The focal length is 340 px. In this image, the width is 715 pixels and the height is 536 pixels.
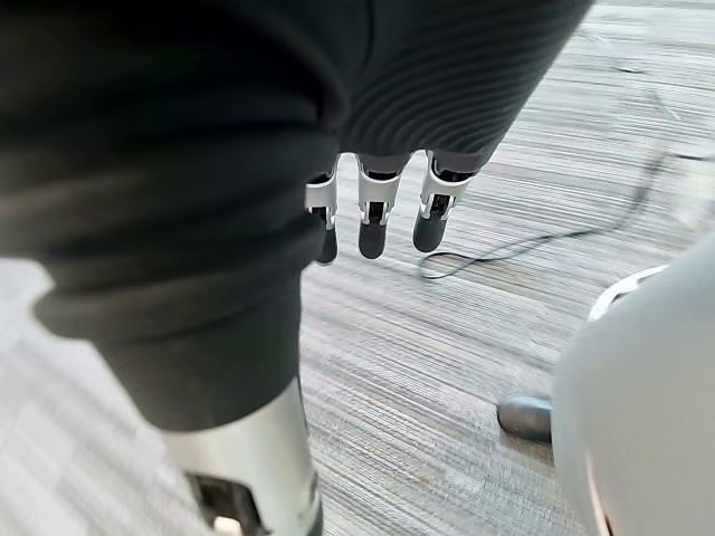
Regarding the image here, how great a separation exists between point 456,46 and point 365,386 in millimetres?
546

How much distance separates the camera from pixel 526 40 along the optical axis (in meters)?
0.063

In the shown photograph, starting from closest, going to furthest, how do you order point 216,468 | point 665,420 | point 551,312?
point 216,468
point 665,420
point 551,312

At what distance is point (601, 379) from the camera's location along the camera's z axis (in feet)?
0.475

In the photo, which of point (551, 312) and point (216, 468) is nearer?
point (216, 468)

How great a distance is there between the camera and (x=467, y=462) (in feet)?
1.582

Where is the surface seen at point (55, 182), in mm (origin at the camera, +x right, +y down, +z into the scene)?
(-37, -12, 42)

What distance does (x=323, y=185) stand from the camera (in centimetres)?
14.1

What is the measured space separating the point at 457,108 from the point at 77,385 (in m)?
0.989

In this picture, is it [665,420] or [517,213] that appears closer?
[665,420]

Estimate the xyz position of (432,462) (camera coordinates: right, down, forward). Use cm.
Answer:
(12.3, 26.6, 49.5)

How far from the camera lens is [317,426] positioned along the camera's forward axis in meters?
0.566

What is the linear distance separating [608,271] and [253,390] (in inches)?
24.44

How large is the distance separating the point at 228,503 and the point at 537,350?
1.778 ft

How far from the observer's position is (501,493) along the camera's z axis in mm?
460

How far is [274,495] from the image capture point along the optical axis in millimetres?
66

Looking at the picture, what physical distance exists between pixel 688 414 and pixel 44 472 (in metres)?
1.080

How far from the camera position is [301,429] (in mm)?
72

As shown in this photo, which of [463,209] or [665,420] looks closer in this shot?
[665,420]

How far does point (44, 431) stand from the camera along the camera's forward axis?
770 mm

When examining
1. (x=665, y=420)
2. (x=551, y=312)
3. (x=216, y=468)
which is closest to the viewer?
(x=216, y=468)

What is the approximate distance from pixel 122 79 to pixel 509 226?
24.98 inches

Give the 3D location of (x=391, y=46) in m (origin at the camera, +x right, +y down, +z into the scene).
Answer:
(0.008, -0.043, 0.061)
